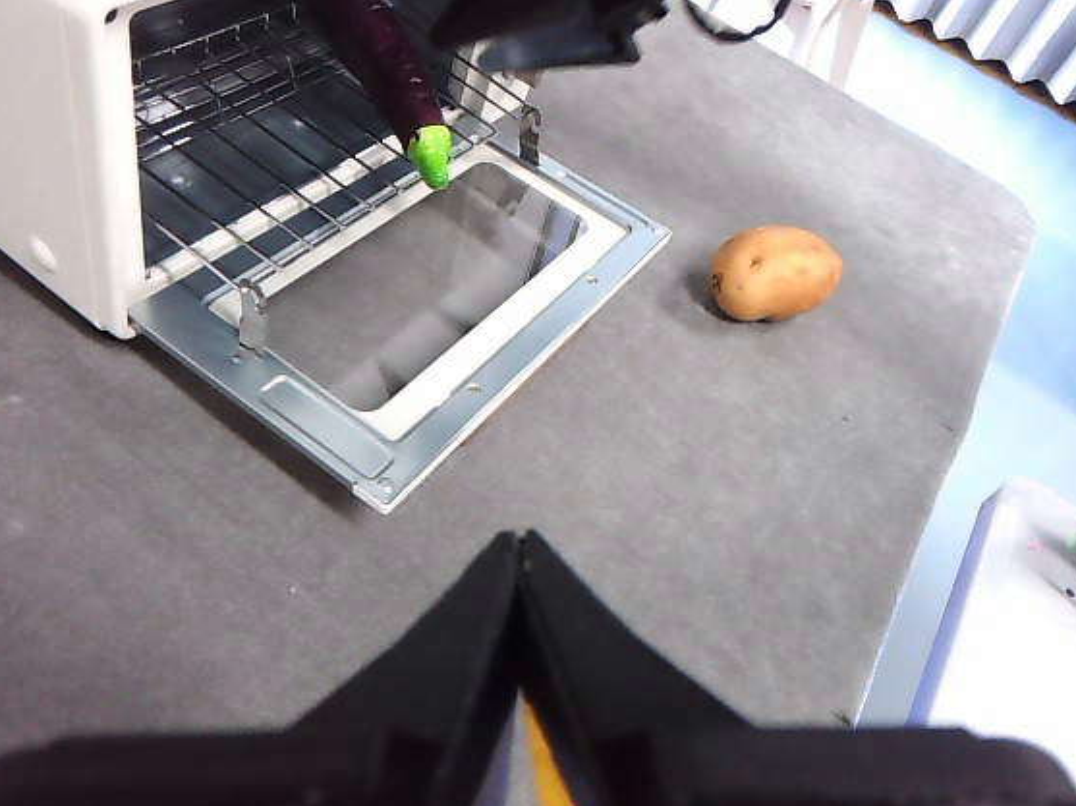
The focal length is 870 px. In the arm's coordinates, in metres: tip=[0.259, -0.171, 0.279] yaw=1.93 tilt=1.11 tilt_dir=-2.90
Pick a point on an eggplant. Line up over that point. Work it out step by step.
Eggplant: at (344, 6)
Where the gripper would land: below the image
Error right in the image ≈ -0.068 m
Error up in the image ≈ 0.409 m
Image right, in the arm's axes = (cos(yaw), sin(yaw)) = (cos(1.93), sin(1.93)) = (-0.352, 0.936)
Image up, in the arm's axes = (-sin(yaw), cos(yaw)) = (-0.936, -0.352)
Move = error right × image right + error up × image up = -0.068 × (-0.352, 0.936) + 0.409 × (-0.936, -0.352) = (-0.359, -0.208) m
Target = tip + move = (0.259, -0.171) + (-0.359, -0.208) = (-0.100, -0.379) m
Length of the move = √((-0.359)² + (-0.208)²) = 0.415 m
Lined up to begin with (within 0.02 m)? 0.415 ≥ 0.02, so no
